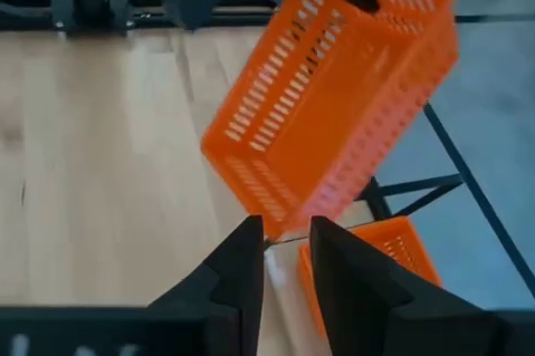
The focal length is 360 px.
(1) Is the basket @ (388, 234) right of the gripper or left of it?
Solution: right
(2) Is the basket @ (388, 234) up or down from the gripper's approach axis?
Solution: down
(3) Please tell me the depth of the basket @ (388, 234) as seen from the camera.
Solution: about 45.2 centimeters
